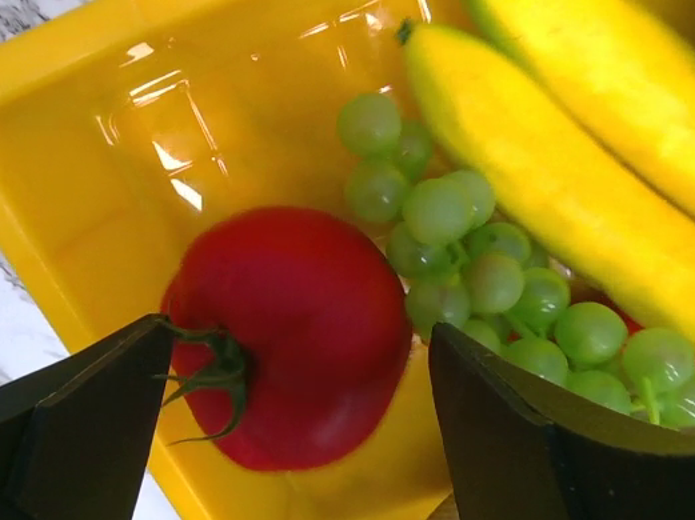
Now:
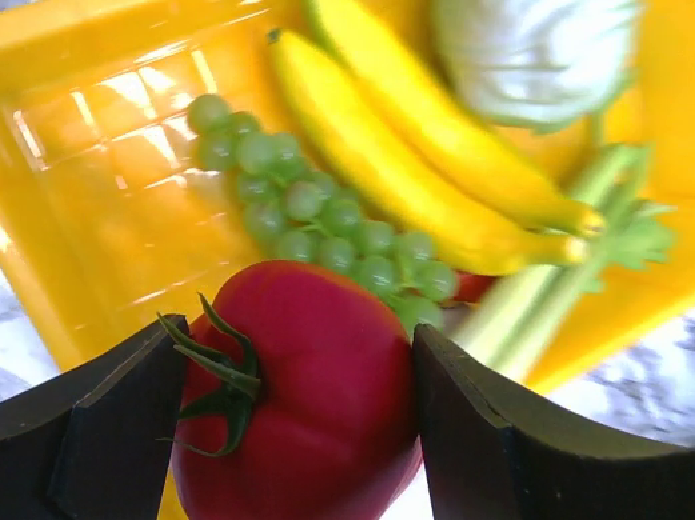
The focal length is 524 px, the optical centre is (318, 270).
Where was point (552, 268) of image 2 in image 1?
out of view
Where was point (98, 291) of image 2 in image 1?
hidden
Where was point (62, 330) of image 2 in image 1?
hidden
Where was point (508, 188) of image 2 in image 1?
out of view
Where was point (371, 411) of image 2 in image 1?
moved
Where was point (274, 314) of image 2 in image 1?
moved
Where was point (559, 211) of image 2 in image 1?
out of view
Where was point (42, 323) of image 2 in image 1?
hidden
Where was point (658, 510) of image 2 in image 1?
on the gripper
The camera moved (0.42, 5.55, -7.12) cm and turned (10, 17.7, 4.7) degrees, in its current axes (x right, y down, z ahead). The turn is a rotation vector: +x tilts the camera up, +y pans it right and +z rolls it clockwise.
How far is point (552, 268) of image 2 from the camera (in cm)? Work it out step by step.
Match in image 1: out of view, so can't triangulate
Depth ~ 26.5 cm
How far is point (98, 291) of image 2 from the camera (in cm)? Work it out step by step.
Match in image 1: hidden, so can't triangulate
Depth ~ 25.2 cm
